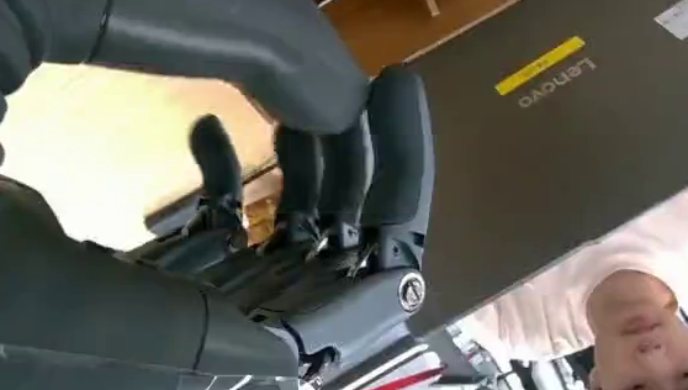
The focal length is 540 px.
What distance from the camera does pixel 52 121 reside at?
0.391 metres

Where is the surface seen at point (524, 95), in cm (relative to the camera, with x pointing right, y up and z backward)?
(14.1, 7.7, -40.6)

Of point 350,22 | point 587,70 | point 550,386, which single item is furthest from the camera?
point 550,386

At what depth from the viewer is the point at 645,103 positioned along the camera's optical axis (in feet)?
1.165

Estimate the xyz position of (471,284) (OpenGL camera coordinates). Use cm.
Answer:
(8.6, -6.0, -35.4)

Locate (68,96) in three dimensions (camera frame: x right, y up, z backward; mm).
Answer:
(-191, 68, -378)

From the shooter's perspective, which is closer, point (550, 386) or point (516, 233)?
point (516, 233)

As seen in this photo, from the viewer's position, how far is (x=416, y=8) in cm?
27.6

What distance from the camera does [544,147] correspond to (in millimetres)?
378

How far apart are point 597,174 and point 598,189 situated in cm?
1.1

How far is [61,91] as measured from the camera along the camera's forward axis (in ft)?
1.215

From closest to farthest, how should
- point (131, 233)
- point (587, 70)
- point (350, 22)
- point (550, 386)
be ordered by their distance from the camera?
point (350, 22)
point (587, 70)
point (131, 233)
point (550, 386)

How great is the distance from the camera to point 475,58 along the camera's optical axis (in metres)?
0.445

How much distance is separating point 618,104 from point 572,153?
0.049 m

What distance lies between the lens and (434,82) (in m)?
0.455

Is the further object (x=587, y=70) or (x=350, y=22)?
(x=587, y=70)

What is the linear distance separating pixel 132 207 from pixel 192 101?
0.501 ft

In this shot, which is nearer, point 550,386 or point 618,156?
point 618,156

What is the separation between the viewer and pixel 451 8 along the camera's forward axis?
0.888ft

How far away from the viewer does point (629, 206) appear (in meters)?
0.327

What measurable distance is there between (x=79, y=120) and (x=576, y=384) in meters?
1.948

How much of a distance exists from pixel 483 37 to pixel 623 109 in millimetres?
140

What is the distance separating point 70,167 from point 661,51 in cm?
46.4
